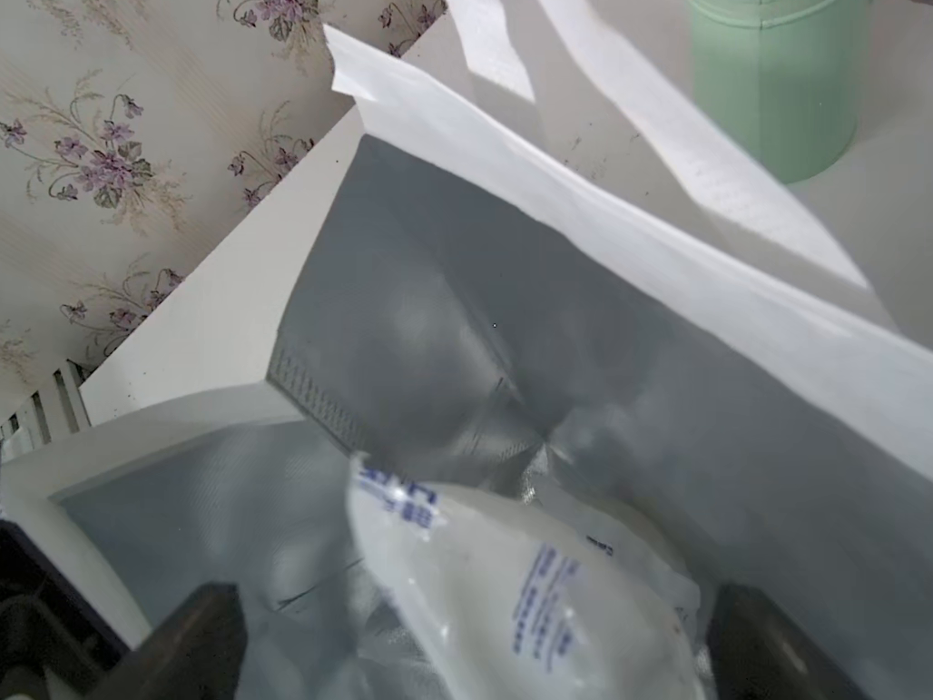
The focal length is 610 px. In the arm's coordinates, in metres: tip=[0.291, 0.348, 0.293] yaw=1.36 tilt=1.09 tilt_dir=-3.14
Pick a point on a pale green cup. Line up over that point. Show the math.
Pale green cup: pixel (777, 44)
Spot straight below the gripper: (679, 681)
Gap right in the image ~ 0.114 m
Gap up in the image ~ 0.273 m
Image right, in the arm's axes = (cos(yaw), sin(yaw)) = (cos(1.36), sin(1.36)) = (0.209, 0.978)
Image up, in the arm's axes = (-sin(yaw), cos(yaw)) = (-0.978, 0.209)
Move = gap right * image right + gap up * image up = 0.114 * (0.209, 0.978) + 0.273 * (-0.978, 0.209) = (-0.243, 0.169) m
Target = tip + move = (0.291, 0.348) + (-0.243, 0.169) = (0.048, 0.517) m
Length of the move = sqrt((-0.243)**2 + 0.169**2) = 0.296 m
Lined up to begin with (within 0.02 m)? 0.296 >= 0.02, so no
